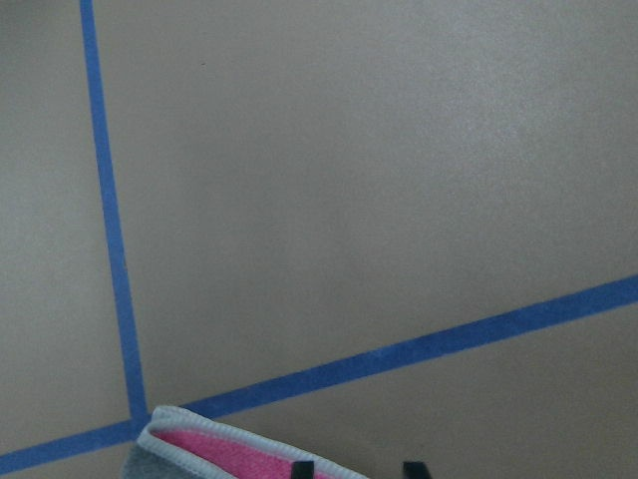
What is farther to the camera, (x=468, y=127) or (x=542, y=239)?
(x=468, y=127)

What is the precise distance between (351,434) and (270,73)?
189 mm

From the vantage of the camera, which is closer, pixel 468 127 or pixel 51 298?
pixel 468 127

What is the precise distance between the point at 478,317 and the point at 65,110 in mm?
277

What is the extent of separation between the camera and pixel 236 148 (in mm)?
250

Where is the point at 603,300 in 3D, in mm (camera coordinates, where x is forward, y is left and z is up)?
(182, -113, -25)

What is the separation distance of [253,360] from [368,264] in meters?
0.071

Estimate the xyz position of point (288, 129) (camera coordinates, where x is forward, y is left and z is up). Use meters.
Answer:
(0.243, 0.016, 0.057)

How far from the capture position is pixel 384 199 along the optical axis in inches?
8.61

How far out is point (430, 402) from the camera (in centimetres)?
19.2

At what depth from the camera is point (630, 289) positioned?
0.591 feet

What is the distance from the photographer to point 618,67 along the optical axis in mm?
201

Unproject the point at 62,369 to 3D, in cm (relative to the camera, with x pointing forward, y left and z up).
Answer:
(25.0, 14.0, -7.2)

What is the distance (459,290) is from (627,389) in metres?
0.071

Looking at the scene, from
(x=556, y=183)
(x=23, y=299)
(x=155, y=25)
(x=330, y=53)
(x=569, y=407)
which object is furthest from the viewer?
(x=155, y=25)

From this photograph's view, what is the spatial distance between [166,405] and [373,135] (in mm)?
168

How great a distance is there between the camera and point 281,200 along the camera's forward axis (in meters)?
0.235

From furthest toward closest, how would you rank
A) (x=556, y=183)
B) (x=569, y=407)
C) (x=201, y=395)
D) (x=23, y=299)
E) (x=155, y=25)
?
(x=155, y=25) > (x=23, y=299) > (x=201, y=395) > (x=556, y=183) > (x=569, y=407)

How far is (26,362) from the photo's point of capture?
25.8 cm

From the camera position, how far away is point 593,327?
181mm

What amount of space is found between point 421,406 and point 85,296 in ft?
0.618

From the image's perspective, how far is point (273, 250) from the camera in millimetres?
229
